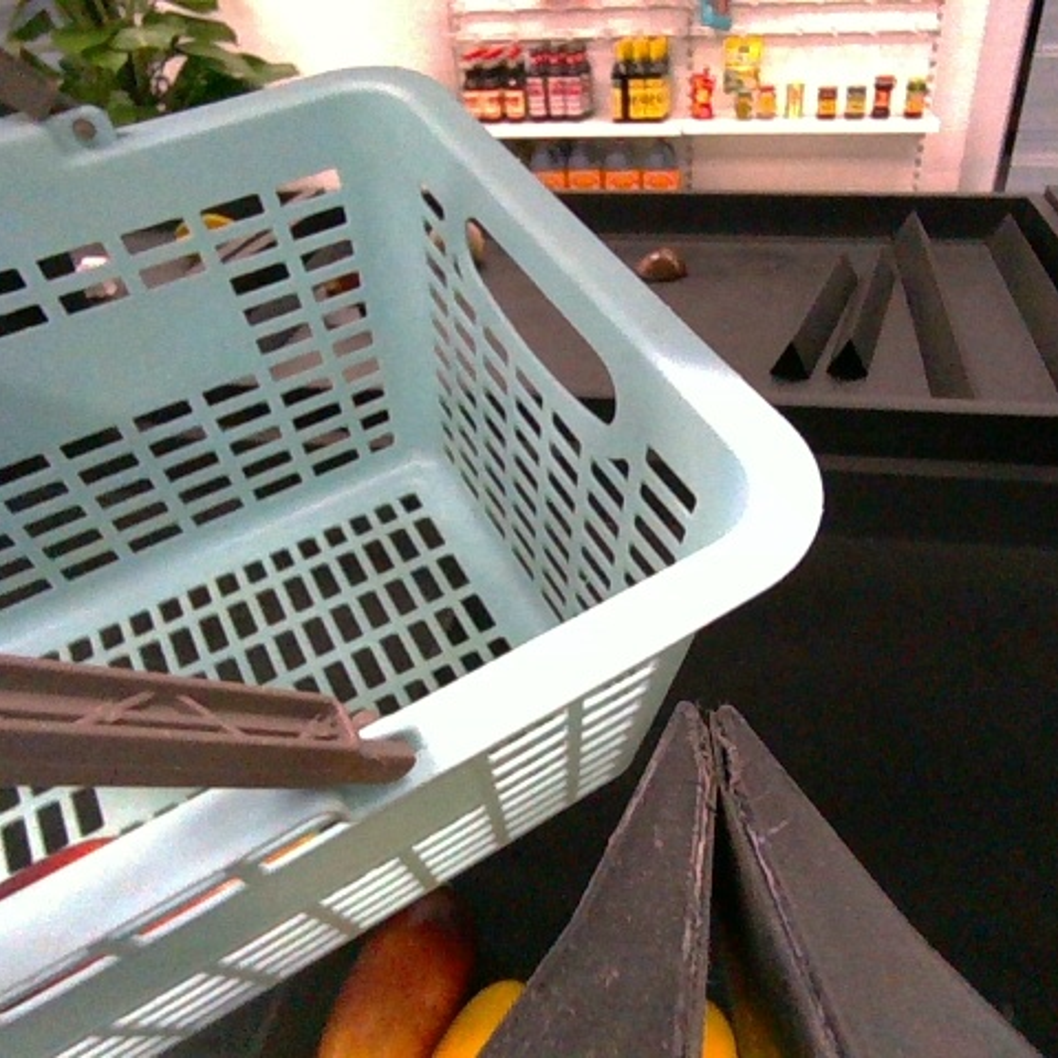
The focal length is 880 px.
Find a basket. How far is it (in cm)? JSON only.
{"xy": [258, 450], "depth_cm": 41.8}
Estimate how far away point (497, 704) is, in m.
0.18
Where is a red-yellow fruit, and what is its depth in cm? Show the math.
Location: (404, 990)
Endpoints: (358, 959), (457, 1012)
Size in pixels = √((457 - 358)² + (1012 - 959)²) = 112 px
Real size ≈ 5.6 cm
Distance = focal length · real size / size in pixels = 880 · 5.6 / 112 = 44.0 cm
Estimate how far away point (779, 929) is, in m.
0.07
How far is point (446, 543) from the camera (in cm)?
43.6
